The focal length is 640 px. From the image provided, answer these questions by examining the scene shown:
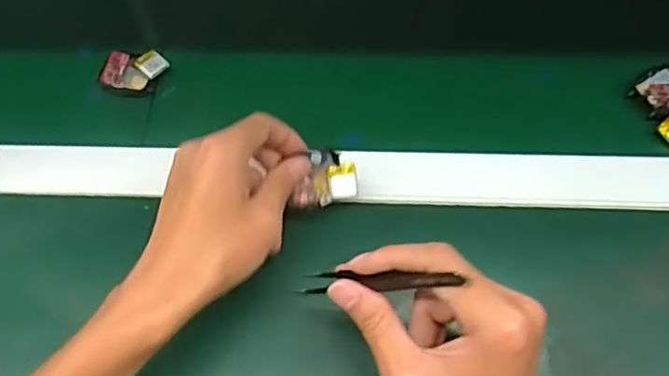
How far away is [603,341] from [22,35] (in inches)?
28.31

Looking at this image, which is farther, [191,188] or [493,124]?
[493,124]

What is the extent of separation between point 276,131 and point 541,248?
19.7 cm

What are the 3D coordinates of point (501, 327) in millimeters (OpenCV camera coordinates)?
(78, 65, 306)

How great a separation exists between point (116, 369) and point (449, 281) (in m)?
0.175

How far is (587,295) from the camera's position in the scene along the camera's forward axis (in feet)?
1.417

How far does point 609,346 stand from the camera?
41.8 cm

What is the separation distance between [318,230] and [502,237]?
0.420ft

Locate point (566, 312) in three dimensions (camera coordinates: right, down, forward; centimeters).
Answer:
(15.0, 8.1, 42.6)

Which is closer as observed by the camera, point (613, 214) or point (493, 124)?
point (613, 214)

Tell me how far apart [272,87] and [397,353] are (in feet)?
0.906

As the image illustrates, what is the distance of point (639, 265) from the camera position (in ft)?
1.444

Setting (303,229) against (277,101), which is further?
(277,101)

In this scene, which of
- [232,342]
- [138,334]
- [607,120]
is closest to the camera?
[138,334]

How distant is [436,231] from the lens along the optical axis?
451mm

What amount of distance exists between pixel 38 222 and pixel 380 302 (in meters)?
0.304

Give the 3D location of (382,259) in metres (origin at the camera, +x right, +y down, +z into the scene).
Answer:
(0.025, 0.038, 0.341)

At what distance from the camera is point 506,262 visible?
443mm

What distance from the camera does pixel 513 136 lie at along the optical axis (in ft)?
1.701

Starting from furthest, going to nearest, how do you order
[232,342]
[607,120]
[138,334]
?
[607,120] → [232,342] → [138,334]

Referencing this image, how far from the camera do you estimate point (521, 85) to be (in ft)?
1.708

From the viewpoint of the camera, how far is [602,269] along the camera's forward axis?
43.9 cm

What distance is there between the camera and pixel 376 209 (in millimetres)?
447
